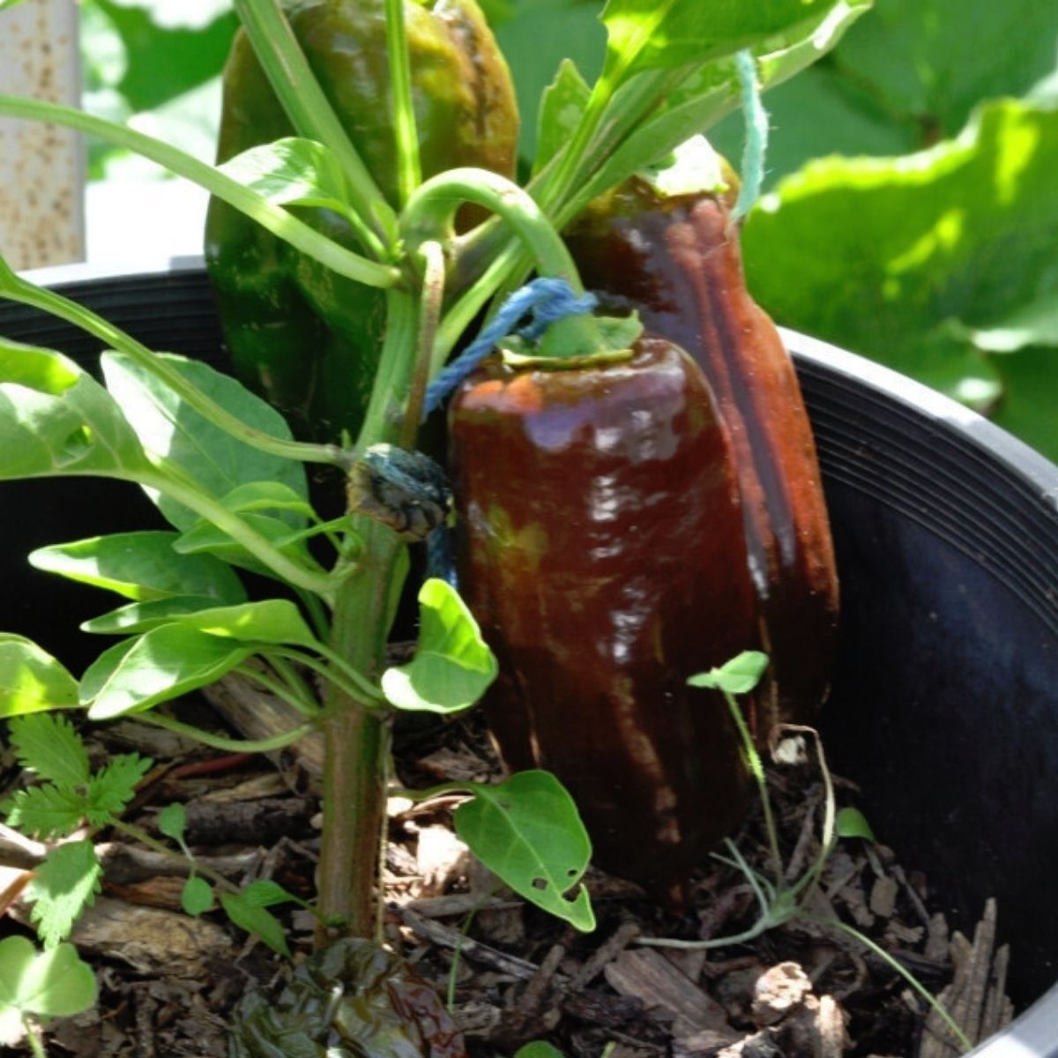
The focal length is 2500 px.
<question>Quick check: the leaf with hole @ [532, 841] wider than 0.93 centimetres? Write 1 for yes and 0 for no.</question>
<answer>1</answer>
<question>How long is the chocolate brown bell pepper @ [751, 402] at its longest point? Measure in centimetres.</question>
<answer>approx. 12.8 centimetres</answer>
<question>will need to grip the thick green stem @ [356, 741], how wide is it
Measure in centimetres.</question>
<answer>approx. 1.4 centimetres</answer>
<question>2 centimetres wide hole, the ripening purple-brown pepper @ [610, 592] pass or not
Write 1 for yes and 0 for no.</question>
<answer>0</answer>
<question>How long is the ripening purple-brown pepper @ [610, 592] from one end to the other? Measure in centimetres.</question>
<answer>approx. 11.4 centimetres</answer>
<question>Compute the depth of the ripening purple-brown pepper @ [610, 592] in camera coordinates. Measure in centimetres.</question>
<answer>approx. 53.6 centimetres</answer>
